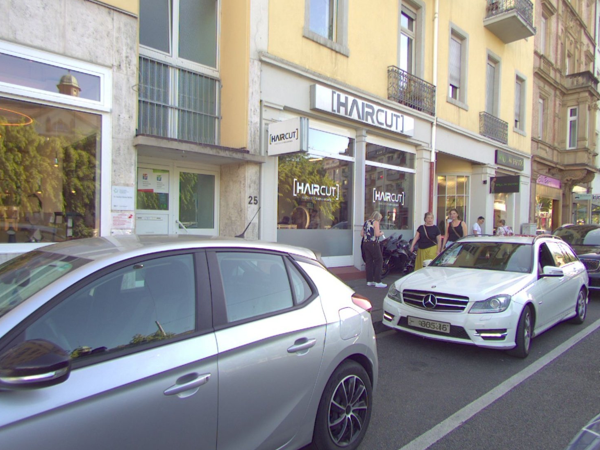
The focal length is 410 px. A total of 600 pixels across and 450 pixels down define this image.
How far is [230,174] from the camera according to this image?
8.05 metres

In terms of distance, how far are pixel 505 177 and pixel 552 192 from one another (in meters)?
7.05

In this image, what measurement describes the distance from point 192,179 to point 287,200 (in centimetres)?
668

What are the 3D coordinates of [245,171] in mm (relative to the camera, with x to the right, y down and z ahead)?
(-1056, -980, 7680)

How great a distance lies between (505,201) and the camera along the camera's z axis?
1874cm

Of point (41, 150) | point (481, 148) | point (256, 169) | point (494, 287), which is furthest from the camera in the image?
point (481, 148)

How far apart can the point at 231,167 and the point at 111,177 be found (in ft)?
8.49

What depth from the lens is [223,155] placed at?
722 centimetres

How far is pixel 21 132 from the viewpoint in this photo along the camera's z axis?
1061 cm

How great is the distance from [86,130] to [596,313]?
9.61 metres

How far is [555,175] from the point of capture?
69.7ft

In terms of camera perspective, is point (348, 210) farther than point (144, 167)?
Yes

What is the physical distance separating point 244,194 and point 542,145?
17.7 meters

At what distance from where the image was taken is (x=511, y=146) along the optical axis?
1685 cm

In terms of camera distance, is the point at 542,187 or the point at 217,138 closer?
the point at 217,138

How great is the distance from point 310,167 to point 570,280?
10845 millimetres

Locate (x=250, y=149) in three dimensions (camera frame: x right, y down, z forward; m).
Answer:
(-0.96, -1.38, 7.68)

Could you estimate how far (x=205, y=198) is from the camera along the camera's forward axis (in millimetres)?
8671

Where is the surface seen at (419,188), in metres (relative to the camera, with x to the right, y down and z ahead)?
(3.53, -1.04, 12.43)

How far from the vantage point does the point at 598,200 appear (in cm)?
2827

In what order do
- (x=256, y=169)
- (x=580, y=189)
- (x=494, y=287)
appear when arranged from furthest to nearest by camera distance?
(x=580, y=189), (x=256, y=169), (x=494, y=287)

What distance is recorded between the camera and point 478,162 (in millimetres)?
15965

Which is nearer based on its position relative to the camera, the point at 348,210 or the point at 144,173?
the point at 144,173
